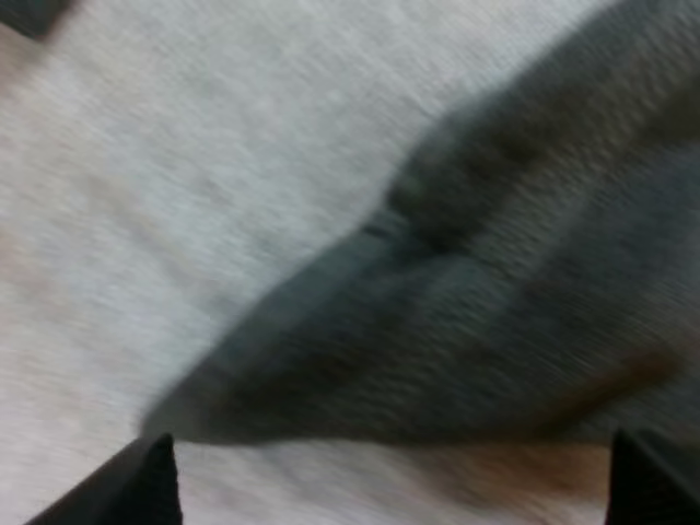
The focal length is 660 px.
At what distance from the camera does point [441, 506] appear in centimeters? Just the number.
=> 20.2
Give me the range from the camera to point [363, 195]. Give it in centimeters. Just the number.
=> 28.6
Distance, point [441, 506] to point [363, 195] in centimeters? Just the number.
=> 13.6
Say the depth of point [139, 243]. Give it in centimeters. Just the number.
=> 29.0
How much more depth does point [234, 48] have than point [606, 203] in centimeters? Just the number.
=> 9.4
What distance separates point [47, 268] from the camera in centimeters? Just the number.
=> 29.2
